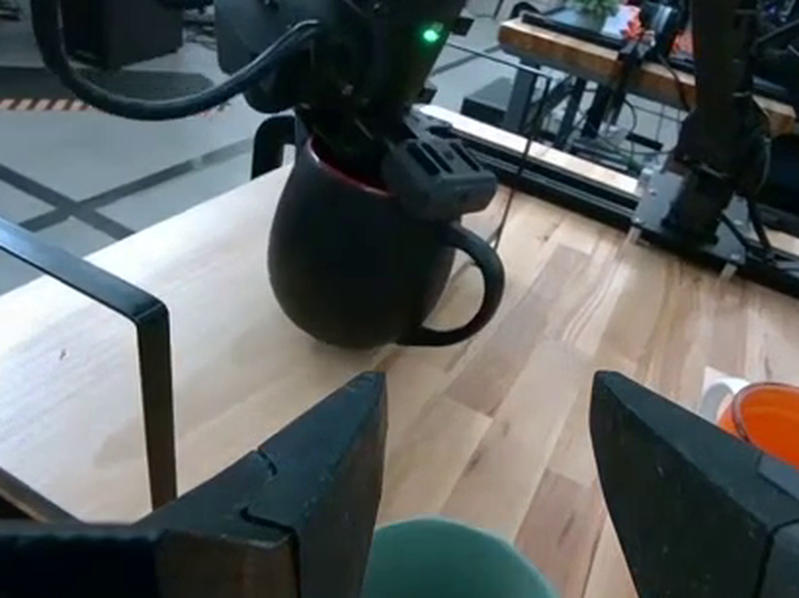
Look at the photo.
For the gripper to reach the orange mug at pixel 780,419, is the correct image-space direction down or up?
=> Down.
From the dark mug at pixel 360,256, is the gripper toward the right or left edge of the image?
=> Right.
Along the horizontal axis of the image, is the orange mug at pixel 780,419 left or right of the dark mug at pixel 360,256?
=> Right.
